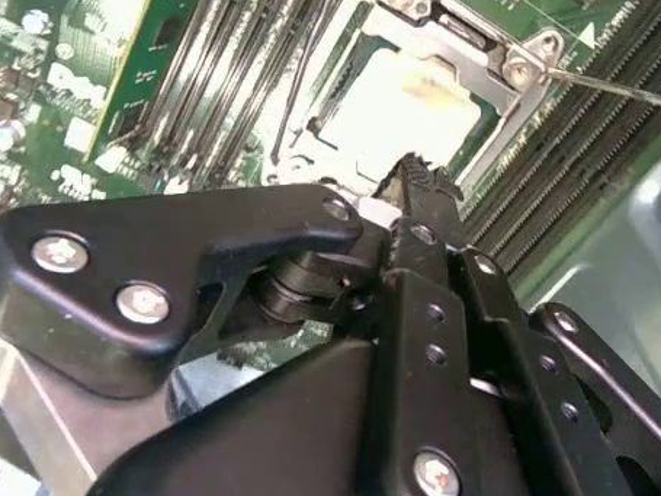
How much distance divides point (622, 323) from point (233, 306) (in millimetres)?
145

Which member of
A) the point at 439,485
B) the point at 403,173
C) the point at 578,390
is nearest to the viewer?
the point at 439,485

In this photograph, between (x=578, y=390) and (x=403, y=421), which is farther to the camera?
(x=578, y=390)

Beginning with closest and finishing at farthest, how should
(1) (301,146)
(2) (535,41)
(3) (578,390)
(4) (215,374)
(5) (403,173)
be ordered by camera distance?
(3) (578,390)
(5) (403,173)
(2) (535,41)
(1) (301,146)
(4) (215,374)

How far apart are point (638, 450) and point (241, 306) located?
0.242 ft

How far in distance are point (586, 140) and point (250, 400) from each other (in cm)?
17.5

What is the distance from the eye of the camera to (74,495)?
2.55 inches

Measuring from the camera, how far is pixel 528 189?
21.4 cm

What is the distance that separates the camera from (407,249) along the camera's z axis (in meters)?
0.11

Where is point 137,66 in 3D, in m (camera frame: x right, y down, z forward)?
(-0.057, -0.054, 0.173)

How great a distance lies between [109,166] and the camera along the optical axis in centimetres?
22.2

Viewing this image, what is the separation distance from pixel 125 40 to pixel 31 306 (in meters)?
0.15

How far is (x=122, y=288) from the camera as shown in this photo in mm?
72

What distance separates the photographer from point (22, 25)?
0.641 ft

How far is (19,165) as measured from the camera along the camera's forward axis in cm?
22.5

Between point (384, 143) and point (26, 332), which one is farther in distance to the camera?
point (384, 143)

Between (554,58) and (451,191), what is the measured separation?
0.238 feet

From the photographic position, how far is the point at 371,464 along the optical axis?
6.4 centimetres

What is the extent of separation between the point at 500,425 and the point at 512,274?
0.16 meters

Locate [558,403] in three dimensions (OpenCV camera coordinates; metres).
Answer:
(0.034, 0.023, 0.083)

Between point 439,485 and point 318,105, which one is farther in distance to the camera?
point 318,105

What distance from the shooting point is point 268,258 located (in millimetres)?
107

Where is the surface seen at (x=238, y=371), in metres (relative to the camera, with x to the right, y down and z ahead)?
(-0.045, 0.061, 0.292)
